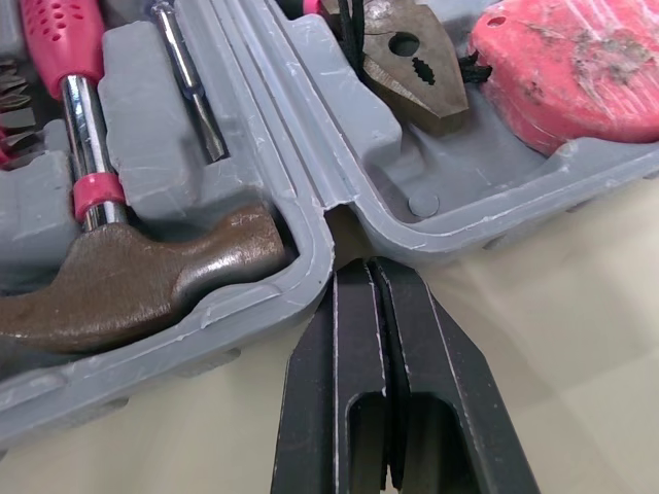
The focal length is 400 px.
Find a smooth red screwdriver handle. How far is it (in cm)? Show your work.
Location: (65, 30)
Opposite edges: (29, 49), (101, 49)
Span in the image = 101 - 29 = 72 px
Real span ≈ 2.1 cm
Distance = focal length * real span / span in the image = 400 * 2.1 / 72 = 11.7 cm
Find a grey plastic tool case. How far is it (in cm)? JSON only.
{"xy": [314, 143], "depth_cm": 9.7}
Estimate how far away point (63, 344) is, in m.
0.08
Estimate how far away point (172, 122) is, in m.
0.11
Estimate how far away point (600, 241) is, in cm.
10.5
